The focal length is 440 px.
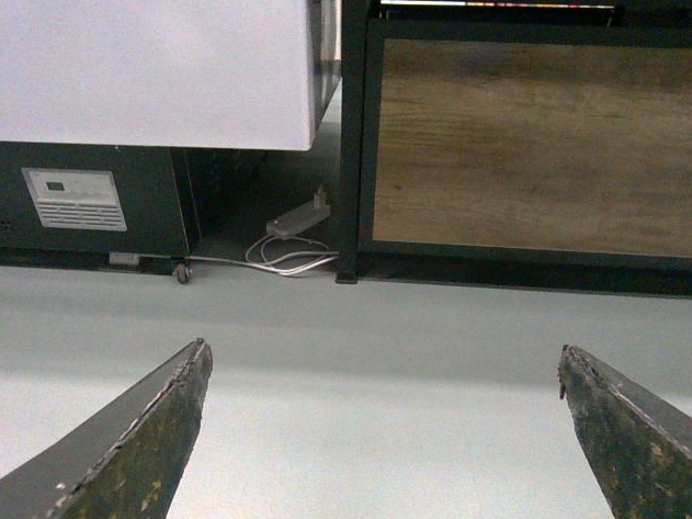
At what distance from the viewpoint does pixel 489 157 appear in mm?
843

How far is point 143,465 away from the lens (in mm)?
72

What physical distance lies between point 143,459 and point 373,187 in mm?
839

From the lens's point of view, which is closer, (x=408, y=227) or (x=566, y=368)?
(x=566, y=368)

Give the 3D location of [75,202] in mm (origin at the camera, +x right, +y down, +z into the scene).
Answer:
(-602, -127, 964)

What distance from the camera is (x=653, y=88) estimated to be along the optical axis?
0.766 m

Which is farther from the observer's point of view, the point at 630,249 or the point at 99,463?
the point at 630,249

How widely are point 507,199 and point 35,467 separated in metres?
0.917

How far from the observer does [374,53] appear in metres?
0.763

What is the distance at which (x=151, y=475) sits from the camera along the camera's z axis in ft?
0.246

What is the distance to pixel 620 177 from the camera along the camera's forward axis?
2.778 ft

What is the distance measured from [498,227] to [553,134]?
0.683 ft

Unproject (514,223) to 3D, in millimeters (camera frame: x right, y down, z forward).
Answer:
(353, -76, 912)

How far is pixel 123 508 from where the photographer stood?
0.068 m

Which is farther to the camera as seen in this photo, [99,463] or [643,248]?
[643,248]

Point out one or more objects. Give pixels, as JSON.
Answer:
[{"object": "power strip", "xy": [297, 224]}, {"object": "floor", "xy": [358, 315]}]

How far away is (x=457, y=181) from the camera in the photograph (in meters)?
0.873
